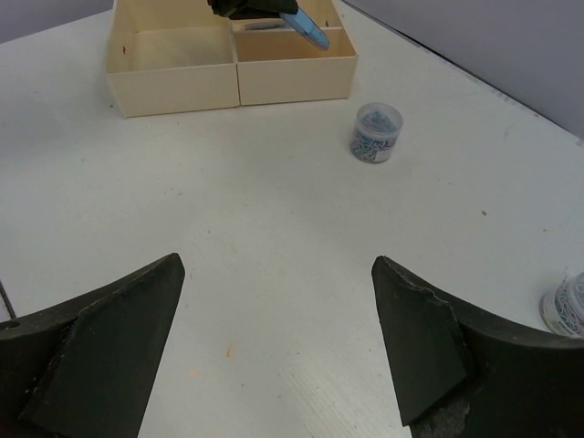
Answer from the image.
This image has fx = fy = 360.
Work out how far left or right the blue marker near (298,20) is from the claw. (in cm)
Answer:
right 1.2
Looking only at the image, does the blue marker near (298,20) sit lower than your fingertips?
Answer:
no
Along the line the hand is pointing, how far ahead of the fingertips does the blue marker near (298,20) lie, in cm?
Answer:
40.0
